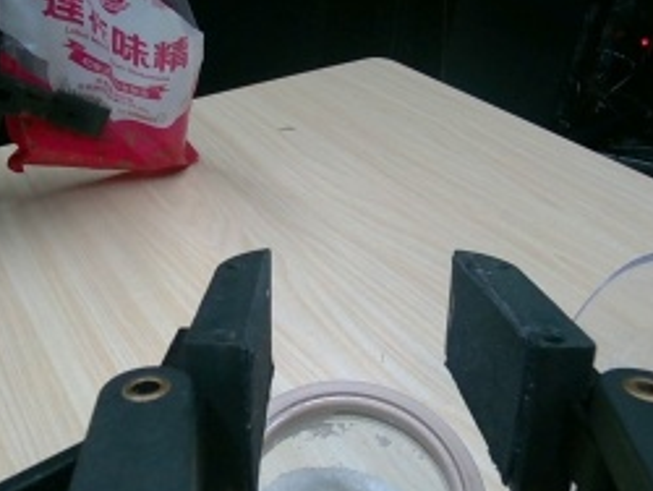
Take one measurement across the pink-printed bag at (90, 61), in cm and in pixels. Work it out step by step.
Real size ≈ 12.7 cm
Edge pixels: (1, 61), (199, 61)
Size in pixels = 199 − 1 = 198 px
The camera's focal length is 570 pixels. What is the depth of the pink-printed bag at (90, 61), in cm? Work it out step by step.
Distance = focal length × real size ÷ size in pixels = 570 × 12.7 ÷ 198 = 36.6 cm
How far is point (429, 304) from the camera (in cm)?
36.1
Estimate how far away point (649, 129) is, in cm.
180.6
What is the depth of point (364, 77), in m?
0.66
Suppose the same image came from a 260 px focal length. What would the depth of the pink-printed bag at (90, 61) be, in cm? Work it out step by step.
Distance = focal length × real size ÷ size in pixels = 260 × 12.7 ÷ 198 = 16.7 cm
